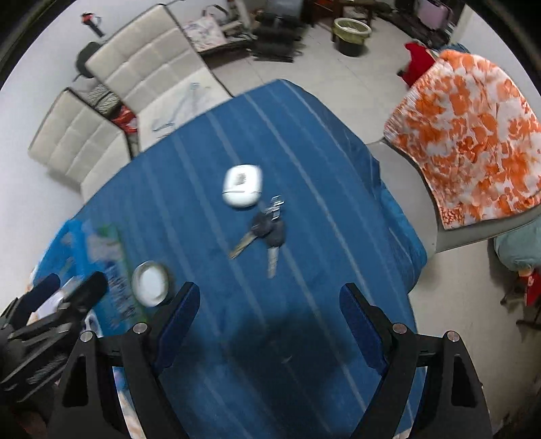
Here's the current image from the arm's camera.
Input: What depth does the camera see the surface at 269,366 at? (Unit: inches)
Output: 9.3
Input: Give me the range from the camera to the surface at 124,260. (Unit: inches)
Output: 11.0
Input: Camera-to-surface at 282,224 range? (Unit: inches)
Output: 9.8
